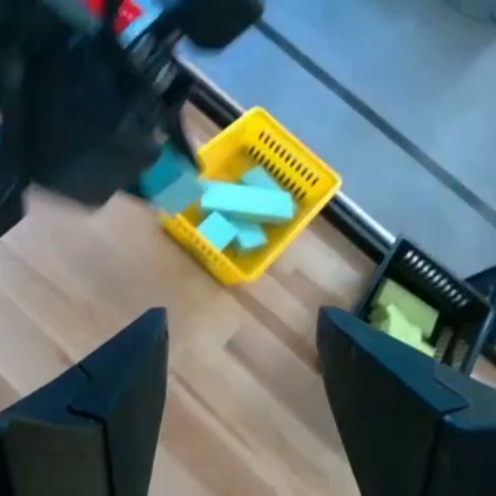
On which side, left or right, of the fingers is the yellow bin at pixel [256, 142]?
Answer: right
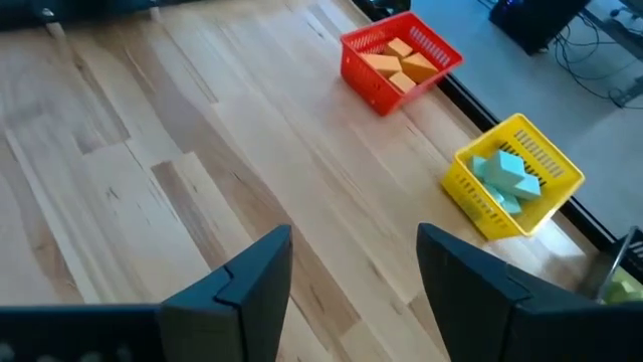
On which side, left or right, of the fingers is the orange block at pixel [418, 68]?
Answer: right
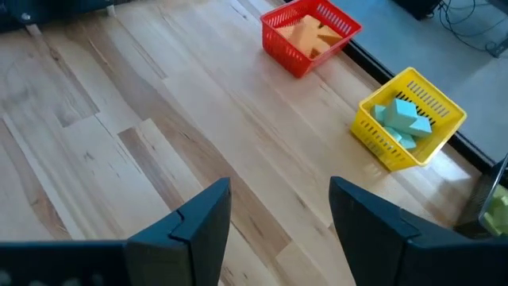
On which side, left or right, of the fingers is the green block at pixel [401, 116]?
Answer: right
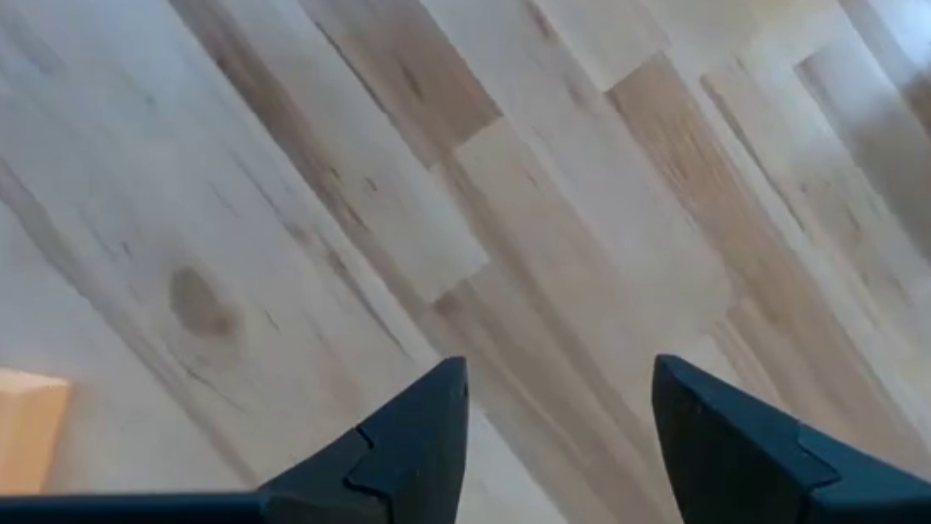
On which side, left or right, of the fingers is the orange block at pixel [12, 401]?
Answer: left
